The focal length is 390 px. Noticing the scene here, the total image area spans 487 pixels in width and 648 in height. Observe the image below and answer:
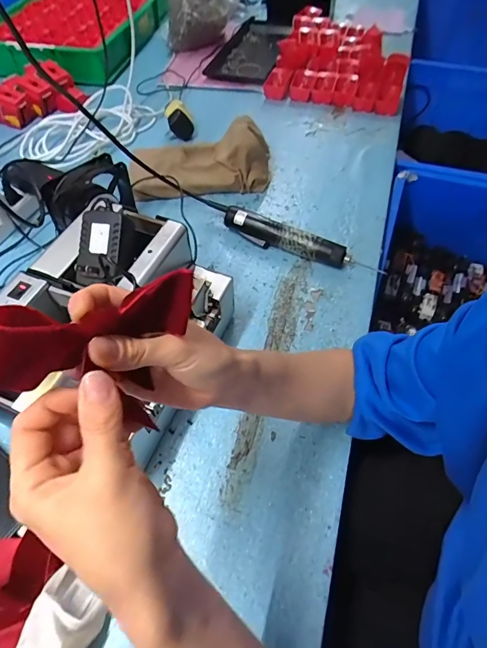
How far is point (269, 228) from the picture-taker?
1.981 ft

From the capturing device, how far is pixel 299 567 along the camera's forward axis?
37.2 cm

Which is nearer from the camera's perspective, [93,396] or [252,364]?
[93,396]

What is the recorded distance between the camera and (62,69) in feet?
2.766

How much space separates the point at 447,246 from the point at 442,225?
52mm

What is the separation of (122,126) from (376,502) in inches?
31.27

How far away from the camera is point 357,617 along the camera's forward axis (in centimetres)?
40.6

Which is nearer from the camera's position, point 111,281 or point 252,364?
point 252,364

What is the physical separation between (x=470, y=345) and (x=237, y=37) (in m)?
1.110

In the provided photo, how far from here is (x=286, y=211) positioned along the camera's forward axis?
0.670 meters

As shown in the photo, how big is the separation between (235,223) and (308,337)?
224 mm

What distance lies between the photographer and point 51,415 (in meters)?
0.205

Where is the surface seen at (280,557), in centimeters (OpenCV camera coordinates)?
(3.6, 22.8, 37.9)

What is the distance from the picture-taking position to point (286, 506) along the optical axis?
15.94 inches

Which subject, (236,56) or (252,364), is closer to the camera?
(252,364)

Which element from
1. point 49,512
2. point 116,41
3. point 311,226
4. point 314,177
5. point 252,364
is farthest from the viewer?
point 116,41

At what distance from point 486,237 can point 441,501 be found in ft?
1.901

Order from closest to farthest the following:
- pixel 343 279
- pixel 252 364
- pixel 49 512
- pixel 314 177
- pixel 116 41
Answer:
pixel 49 512 → pixel 252 364 → pixel 343 279 → pixel 314 177 → pixel 116 41

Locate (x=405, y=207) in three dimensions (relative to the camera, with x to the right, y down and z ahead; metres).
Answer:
(0.331, -0.238, 0.793)

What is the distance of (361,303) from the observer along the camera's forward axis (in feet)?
1.779

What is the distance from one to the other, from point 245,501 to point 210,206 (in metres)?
0.459

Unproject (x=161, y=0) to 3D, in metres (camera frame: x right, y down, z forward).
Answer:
(-0.215, -0.845, 1.012)

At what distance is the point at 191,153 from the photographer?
70.6 centimetres
